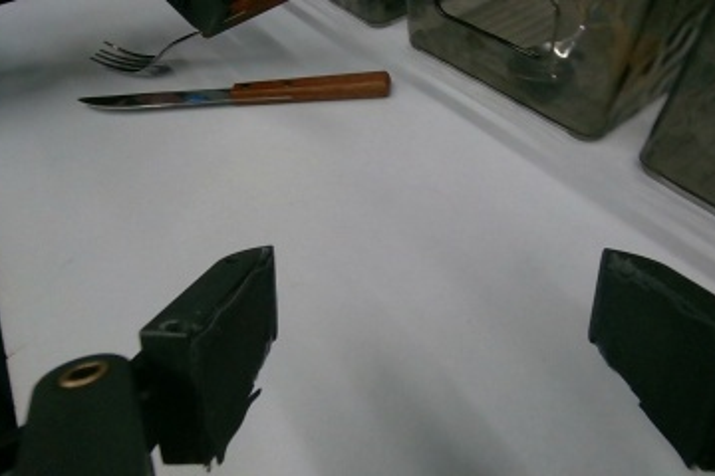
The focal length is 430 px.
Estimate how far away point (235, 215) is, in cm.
20.9
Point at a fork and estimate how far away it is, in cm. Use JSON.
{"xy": [126, 62], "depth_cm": 31.5}
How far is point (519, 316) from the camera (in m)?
0.16
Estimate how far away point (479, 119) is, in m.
0.23
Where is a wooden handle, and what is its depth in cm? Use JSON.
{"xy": [358, 84], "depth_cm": 25.1}
